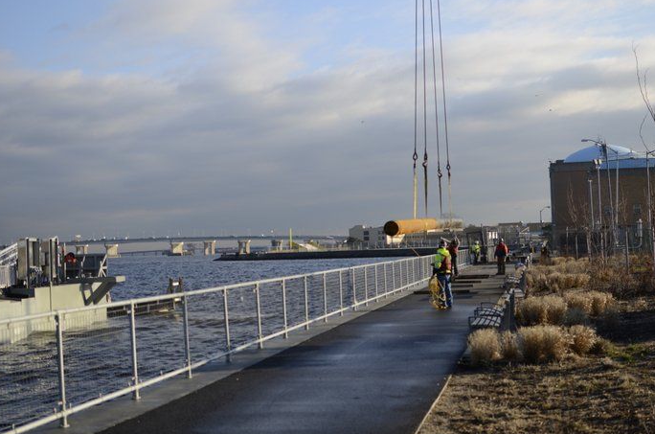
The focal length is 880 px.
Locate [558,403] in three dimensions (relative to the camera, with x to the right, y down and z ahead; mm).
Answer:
(2452, 1980, 9316)

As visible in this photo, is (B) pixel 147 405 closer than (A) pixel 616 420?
No

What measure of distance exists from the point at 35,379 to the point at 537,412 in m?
5.42

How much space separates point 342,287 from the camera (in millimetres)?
22678

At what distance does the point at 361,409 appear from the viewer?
30.6 ft

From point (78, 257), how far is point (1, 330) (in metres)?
39.9

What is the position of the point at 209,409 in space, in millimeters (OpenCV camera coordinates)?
(-1283, 2089, 9603)

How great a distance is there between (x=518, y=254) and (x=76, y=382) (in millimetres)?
59808

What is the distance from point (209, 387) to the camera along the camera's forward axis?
11107mm

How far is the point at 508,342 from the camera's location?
1253 cm

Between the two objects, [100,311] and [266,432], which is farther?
[100,311]

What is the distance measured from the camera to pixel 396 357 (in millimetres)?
13350

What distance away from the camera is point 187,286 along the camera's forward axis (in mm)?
74834

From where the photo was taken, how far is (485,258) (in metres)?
62.2

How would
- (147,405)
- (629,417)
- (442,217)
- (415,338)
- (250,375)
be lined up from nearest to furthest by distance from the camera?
(629,417) < (147,405) < (250,375) < (415,338) < (442,217)

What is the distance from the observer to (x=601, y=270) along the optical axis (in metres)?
30.4

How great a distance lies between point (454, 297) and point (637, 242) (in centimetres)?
3873

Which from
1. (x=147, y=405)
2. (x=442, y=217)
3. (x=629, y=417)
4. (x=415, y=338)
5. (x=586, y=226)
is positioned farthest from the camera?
(x=586, y=226)

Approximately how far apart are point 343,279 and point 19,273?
19.8 meters

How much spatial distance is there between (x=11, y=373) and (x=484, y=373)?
5899 millimetres

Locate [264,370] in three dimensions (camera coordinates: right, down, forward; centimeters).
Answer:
(-88, 215, 1243)

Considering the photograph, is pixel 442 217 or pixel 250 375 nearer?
pixel 250 375

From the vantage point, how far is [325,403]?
9.72m
